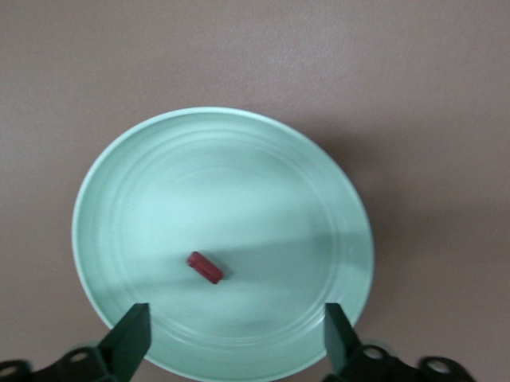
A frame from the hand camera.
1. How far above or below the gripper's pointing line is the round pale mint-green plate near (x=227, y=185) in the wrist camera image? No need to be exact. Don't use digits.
sixty-five millimetres up
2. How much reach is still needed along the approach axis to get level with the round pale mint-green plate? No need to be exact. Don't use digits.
forty-nine millimetres
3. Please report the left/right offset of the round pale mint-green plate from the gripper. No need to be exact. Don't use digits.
ten millimetres left
